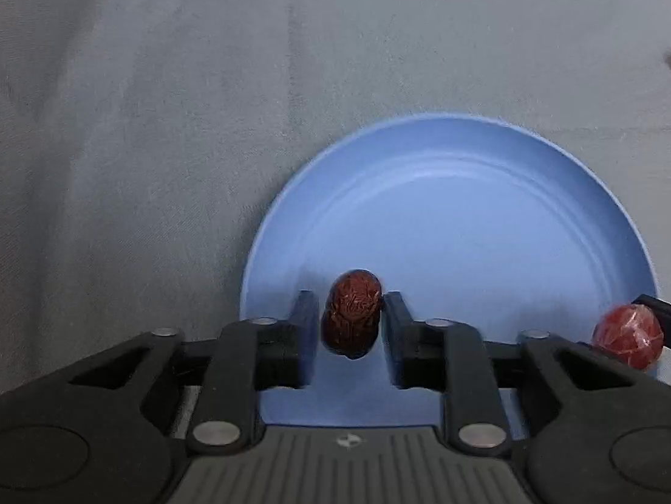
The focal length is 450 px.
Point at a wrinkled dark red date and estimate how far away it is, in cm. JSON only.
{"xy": [352, 314], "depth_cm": 13.7}
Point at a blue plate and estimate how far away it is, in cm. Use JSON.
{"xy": [457, 182], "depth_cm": 22.5}
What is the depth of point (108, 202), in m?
0.220
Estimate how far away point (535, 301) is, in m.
0.200
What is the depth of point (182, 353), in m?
0.089
